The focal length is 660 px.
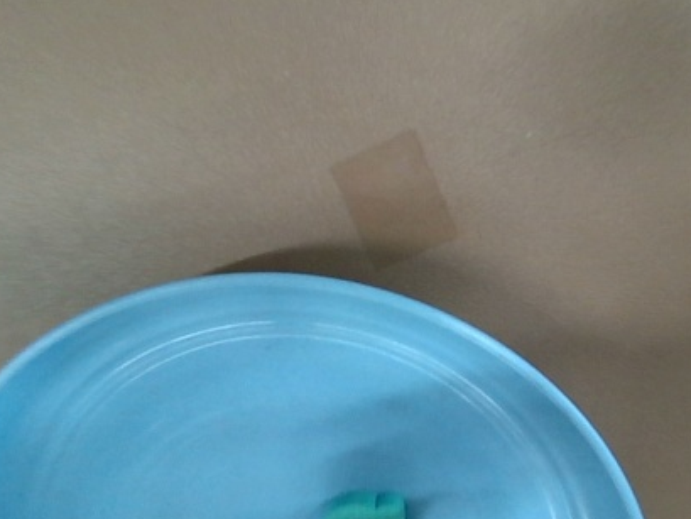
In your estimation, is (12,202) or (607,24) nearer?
(607,24)

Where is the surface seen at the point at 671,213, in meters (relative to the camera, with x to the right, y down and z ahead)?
(0.084, -0.012, 0.165)

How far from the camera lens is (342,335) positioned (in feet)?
0.542

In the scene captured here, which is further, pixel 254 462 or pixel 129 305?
pixel 254 462

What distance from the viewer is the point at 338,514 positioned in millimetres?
174

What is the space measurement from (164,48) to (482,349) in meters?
0.109

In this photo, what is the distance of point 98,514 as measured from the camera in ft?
0.610

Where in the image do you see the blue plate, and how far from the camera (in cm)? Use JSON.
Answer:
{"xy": [98, 415], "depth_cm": 17.7}

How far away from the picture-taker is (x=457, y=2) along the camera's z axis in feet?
0.535

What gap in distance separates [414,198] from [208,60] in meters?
0.062

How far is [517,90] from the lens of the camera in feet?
0.540

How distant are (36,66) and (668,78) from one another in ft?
0.522

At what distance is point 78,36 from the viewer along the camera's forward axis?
17.5 cm

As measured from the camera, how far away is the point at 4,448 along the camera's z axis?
0.172 meters

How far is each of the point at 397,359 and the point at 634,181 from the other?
2.98 inches

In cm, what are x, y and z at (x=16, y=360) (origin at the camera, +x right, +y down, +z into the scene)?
(-7.9, 2.5, 16.0)

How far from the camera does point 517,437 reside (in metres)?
0.166
